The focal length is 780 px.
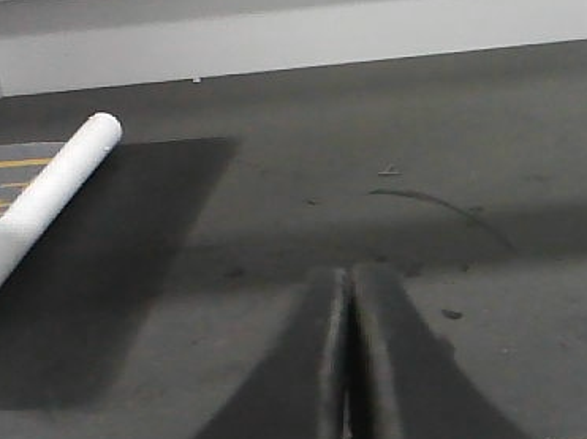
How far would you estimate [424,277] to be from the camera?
52.5 cm

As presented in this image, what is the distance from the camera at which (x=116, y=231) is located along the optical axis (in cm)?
64.2

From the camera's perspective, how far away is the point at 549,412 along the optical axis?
1.308ft

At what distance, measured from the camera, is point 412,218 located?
0.60 meters

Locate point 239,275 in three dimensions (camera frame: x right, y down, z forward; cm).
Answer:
(-3.7, 3.9, 55.7)

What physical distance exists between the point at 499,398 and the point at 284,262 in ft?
0.65

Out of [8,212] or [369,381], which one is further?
[8,212]

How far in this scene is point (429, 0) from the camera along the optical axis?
0.97 meters

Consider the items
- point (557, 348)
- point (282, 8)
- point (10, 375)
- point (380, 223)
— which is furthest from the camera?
point (282, 8)

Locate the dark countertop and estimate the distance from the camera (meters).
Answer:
[570, 190], 0.613 meters

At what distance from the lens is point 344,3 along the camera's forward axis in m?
0.97

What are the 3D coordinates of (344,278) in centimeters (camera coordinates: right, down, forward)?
(0.7, 0.8, 11.3)

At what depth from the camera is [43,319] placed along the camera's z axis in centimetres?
53.4

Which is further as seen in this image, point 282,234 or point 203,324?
point 282,234

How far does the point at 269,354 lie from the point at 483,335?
0.39 metres

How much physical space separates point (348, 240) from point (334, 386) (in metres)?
0.50

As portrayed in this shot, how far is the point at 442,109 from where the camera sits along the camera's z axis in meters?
0.81
